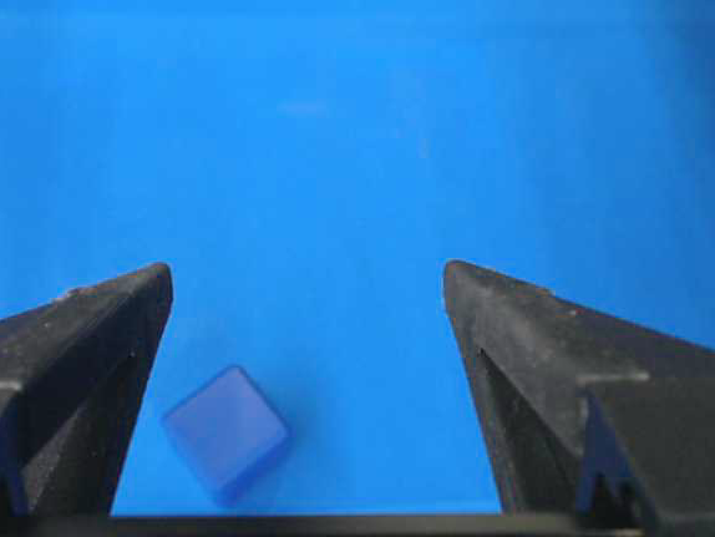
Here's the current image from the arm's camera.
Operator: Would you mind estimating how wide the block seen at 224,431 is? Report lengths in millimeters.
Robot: 40
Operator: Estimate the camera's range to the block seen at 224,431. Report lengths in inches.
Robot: 12.9
